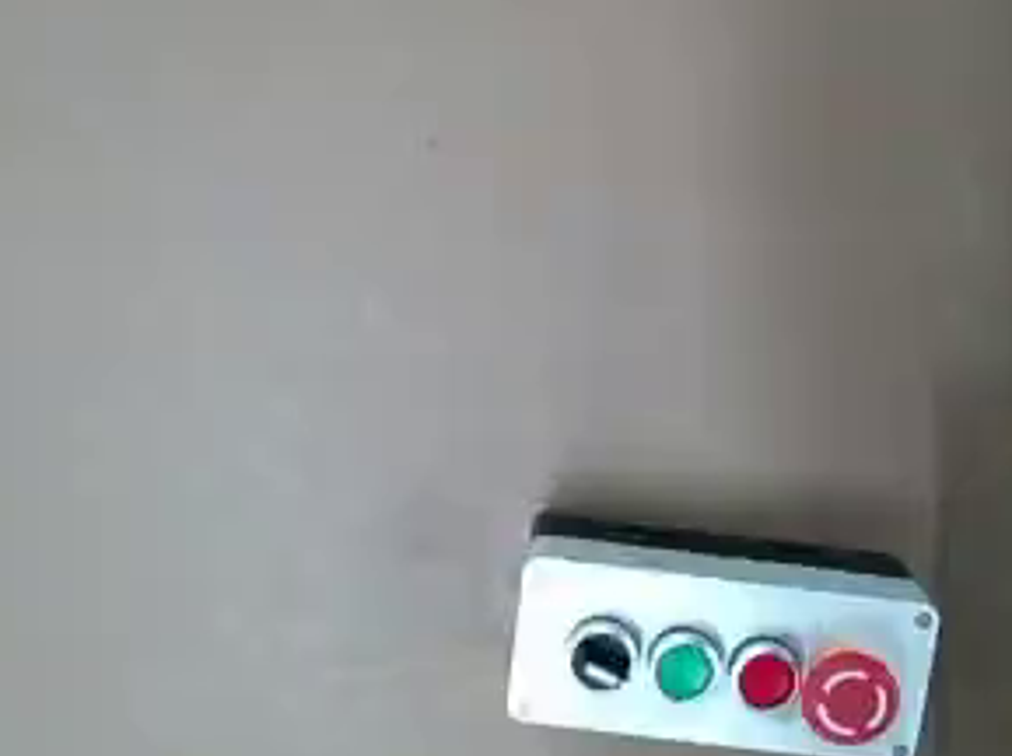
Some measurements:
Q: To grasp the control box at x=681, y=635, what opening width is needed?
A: 8.5cm
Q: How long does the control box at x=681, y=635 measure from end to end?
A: 16.8cm
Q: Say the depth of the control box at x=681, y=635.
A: 54.6cm
